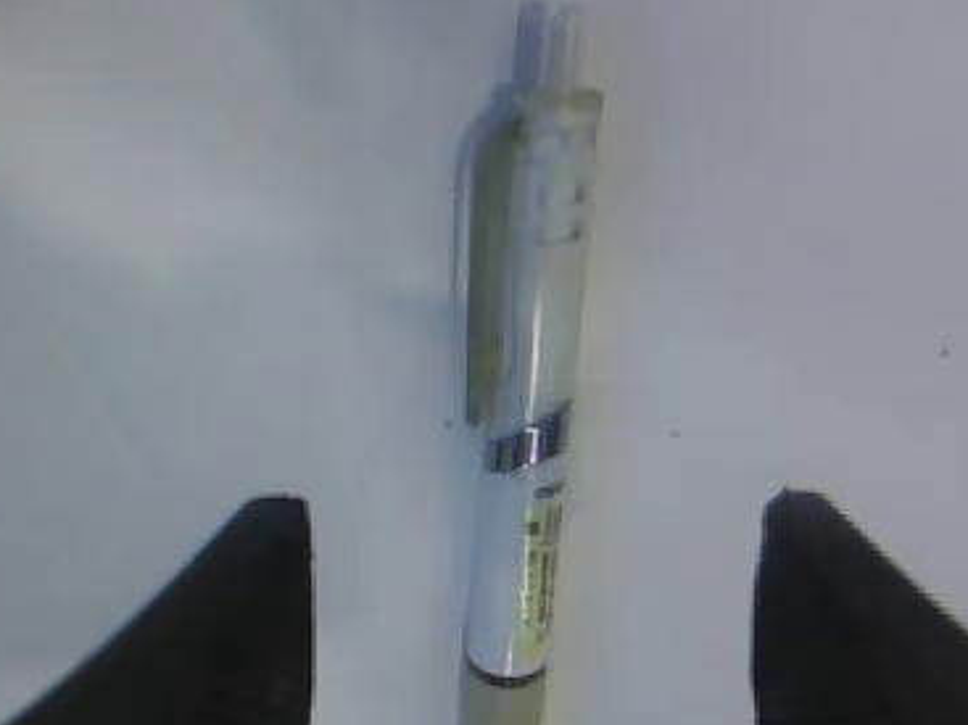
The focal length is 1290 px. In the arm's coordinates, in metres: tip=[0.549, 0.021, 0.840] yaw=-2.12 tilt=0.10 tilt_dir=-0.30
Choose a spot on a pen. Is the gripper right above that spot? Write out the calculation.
Pen: at (523, 478)
Spot straight below the gripper: (542, 381)
Error right in the image ~ -0.002 m
Error up in the image ~ -0.014 m
Image right, in the arm's axes = (cos(yaw), sin(yaw)) = (cos(-2.12), sin(-2.12)) = (-0.522, -0.853)
Image up, in the arm's axes = (-sin(yaw), cos(yaw)) = (0.853, -0.522)
Move = error right * image right + error up * image up = -0.002 * (-0.522, -0.853) + (-0.014) * (0.853, -0.522) = (-0.011, 0.009) m
Target = tip + move = (0.549, 0.021) + (-0.011, 0.009) = (0.538, 0.030) m
Distance to move = sqrt((-0.011)**2 + 0.009**2) = 0.014 m
Lined up (within 0.02 m)? 0.014 < 0.02, so yes
